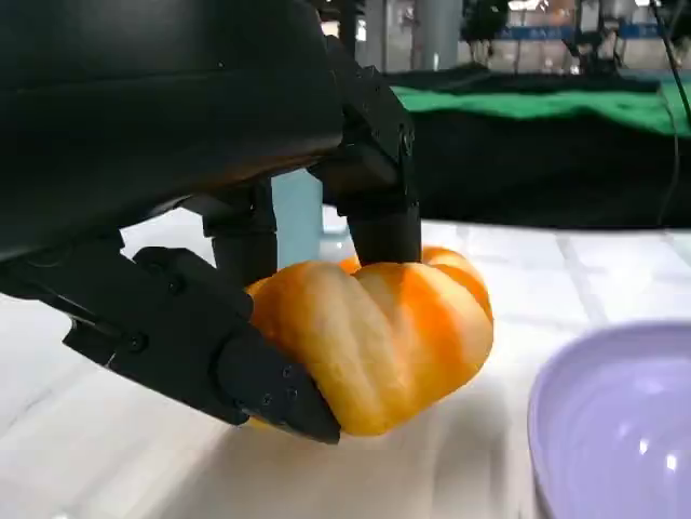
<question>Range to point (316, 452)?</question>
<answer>The depth is 6.6 in.</answer>
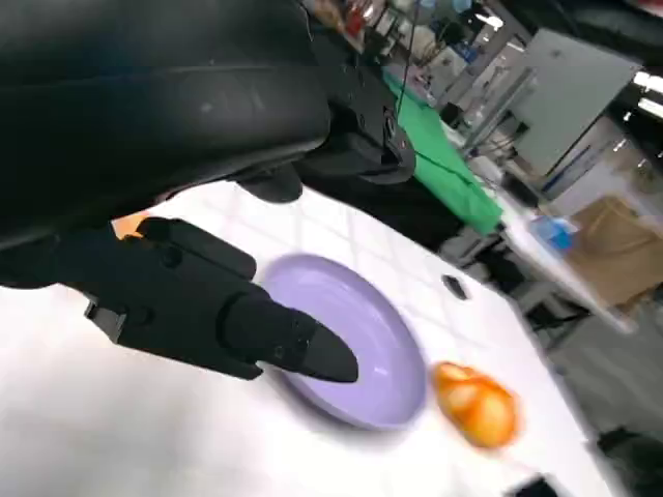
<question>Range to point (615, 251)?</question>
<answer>The depth is 45.7 in.</answer>
